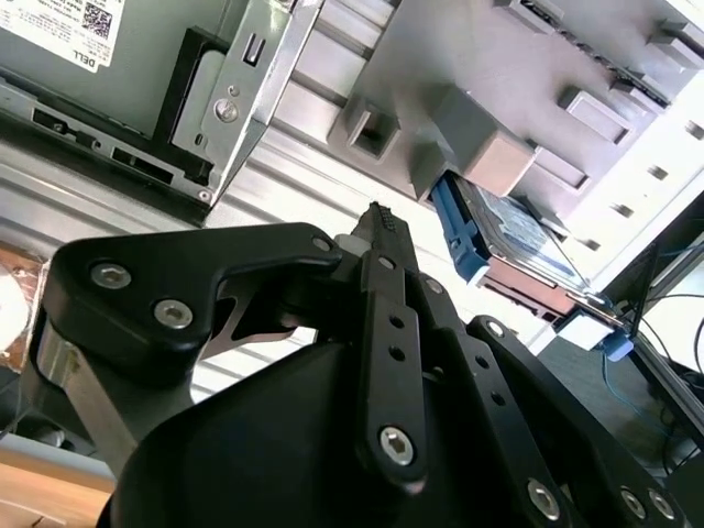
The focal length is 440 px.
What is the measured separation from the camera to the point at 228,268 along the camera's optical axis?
9.0cm

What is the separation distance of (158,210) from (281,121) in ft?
0.576

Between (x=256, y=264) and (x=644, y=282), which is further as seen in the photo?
(x=644, y=282)

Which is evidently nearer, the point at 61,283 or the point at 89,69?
the point at 61,283

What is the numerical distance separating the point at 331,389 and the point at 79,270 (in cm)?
4.8

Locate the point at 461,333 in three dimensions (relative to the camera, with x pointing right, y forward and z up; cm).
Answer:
(2.6, 10.3, -1.7)

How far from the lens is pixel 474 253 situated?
0.230 metres

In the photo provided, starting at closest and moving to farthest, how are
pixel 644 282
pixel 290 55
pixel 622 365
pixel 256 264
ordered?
1. pixel 256 264
2. pixel 290 55
3. pixel 644 282
4. pixel 622 365

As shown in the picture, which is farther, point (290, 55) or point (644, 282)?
point (644, 282)

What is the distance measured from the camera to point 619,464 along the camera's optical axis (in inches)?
3.34

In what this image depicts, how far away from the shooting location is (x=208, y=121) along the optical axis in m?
0.180

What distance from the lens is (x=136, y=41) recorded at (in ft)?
0.575

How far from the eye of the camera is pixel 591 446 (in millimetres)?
87

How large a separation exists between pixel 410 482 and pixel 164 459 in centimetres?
3.3

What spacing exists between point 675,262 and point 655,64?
1.008 m

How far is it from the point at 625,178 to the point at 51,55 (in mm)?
408

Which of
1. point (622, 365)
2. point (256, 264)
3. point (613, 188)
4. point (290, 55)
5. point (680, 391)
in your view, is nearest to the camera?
point (256, 264)

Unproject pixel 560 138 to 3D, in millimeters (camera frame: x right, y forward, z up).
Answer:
(166, 343, 98)

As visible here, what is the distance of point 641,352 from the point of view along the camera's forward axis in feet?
3.676

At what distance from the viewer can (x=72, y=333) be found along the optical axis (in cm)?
7.2

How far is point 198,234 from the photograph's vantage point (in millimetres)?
95

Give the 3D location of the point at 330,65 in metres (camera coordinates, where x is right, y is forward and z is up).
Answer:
(-0.015, 0.325, 0.147)

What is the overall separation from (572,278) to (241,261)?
235mm
